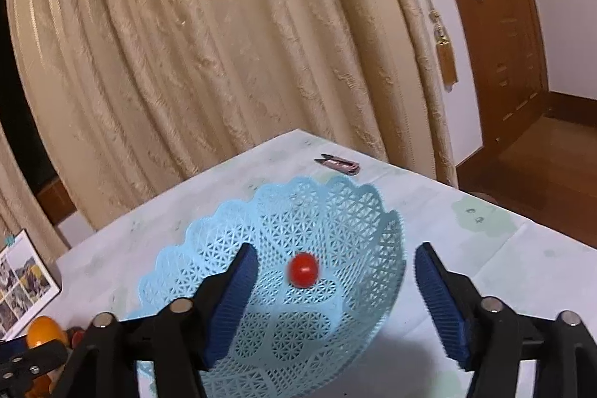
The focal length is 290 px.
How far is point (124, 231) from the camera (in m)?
0.437
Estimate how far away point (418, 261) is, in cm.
10.9
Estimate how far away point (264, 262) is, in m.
0.253
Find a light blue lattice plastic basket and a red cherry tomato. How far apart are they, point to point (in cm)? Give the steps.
Light blue lattice plastic basket: pixel (296, 338), depth ≈ 17.3 cm
Red cherry tomato: pixel (304, 266), depth ≈ 21.2 cm
Difference across the image ≈ 4.2 cm
Depth difference = 21.2 - 17.3 = 3.9 cm
Straight-line distance = sqrt(difference across the image^2 + depth difference^2) = sqrt(4.2^2 + 3.9^2) = 5.7 cm
